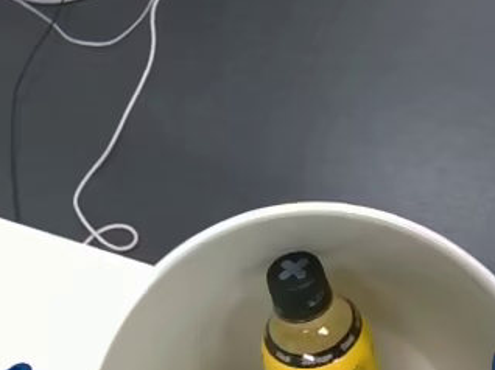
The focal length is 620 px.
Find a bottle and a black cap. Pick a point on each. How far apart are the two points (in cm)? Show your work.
Bottle: at (319, 361), depth ≈ 31.2 cm
Black cap: at (299, 285), depth ≈ 30.4 cm
Gap in the image plane ≈ 4.2 cm
Depth gap = 31.2 - 30.4 = 0.8 cm
Straight-line distance = sqrt(gap in the image plane^2 + depth gap^2) = sqrt(4.2^2 + 0.8^2) = 4.3 cm
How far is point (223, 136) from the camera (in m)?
1.343
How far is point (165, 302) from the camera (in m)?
0.299
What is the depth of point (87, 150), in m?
1.402
